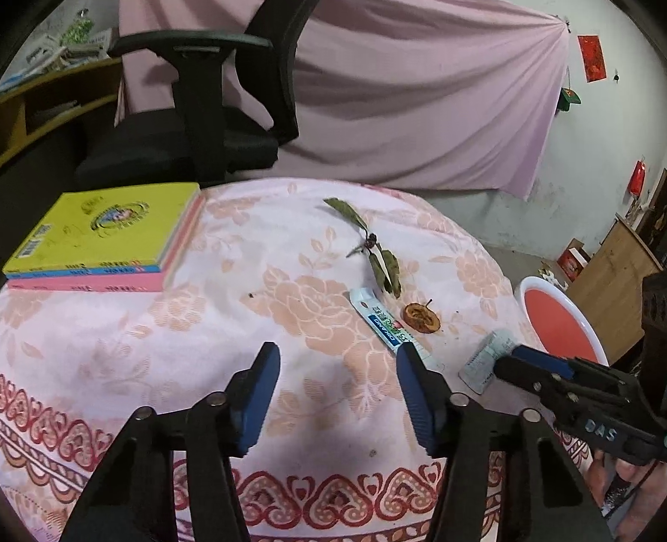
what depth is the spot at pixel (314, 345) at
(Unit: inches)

Around 5.8 inches.

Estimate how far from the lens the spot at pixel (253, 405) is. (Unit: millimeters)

Around 76 millimeters.

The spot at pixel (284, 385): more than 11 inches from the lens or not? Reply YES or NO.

NO.

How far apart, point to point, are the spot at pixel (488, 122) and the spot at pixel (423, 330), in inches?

Around 45.2 inches.

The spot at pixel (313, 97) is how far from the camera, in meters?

Around 0.756 meters.

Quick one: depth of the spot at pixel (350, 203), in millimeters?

Around 252 millimeters.

